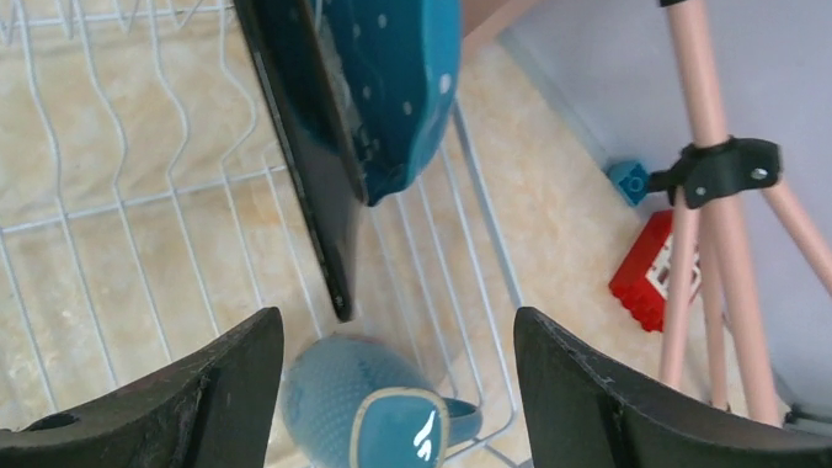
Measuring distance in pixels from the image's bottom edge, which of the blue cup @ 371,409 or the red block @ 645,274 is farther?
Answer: The red block.
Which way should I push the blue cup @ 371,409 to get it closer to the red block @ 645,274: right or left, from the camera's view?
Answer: Right.
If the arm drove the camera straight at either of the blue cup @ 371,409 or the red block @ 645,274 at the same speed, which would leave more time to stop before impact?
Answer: The red block.
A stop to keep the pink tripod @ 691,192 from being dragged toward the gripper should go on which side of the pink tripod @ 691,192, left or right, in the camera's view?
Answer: Left.
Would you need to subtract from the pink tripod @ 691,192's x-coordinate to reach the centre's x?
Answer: Yes.
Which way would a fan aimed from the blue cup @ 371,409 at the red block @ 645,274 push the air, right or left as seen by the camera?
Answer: Right.
